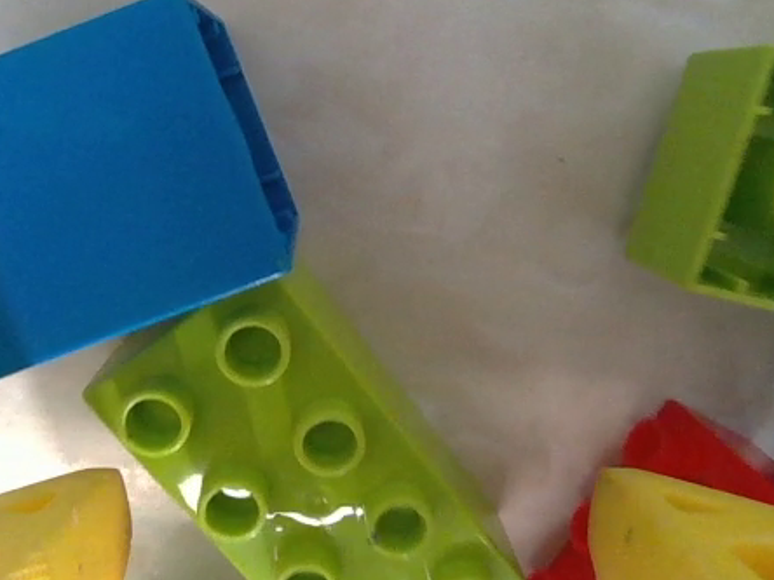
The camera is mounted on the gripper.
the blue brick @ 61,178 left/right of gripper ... left
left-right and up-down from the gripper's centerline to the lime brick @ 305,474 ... 0.3 inches left, 0.2 inches up
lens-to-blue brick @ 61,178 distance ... 2.8 inches
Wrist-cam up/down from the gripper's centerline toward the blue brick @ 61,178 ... up
